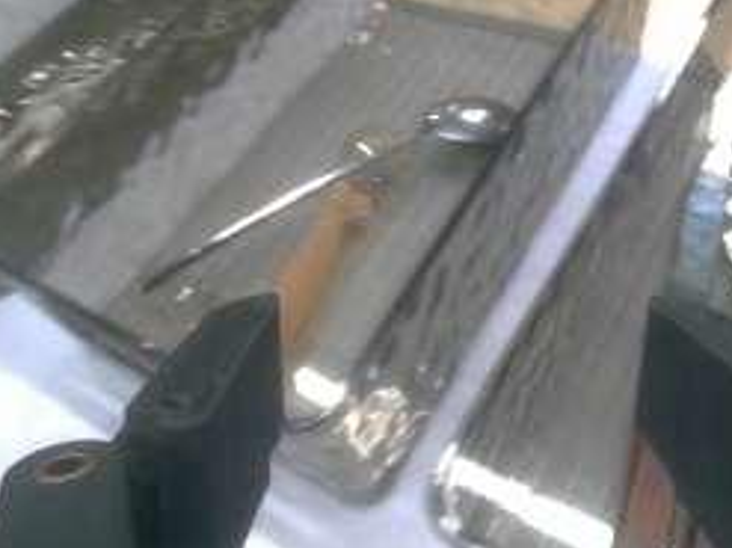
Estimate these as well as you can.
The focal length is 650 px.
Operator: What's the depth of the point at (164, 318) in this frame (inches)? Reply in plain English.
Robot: The range from the camera to the point at (164, 318) is 10.7 inches.
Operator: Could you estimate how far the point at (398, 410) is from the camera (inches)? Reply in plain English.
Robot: In camera coordinates, the point at (398, 410) has a depth of 7.5 inches.
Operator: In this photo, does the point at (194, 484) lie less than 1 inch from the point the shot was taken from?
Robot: no
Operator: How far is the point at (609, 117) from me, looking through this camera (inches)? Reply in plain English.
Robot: The picture puts the point at (609, 117) at a depth of 11.3 inches.
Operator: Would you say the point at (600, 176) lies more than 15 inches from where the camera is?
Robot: no
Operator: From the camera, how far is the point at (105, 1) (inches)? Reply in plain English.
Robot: Judging by eye, the point at (105, 1) is 11.4 inches from the camera.
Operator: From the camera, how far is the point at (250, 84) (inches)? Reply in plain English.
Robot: Seen from the camera, the point at (250, 84) lies at a depth of 12.2 inches.
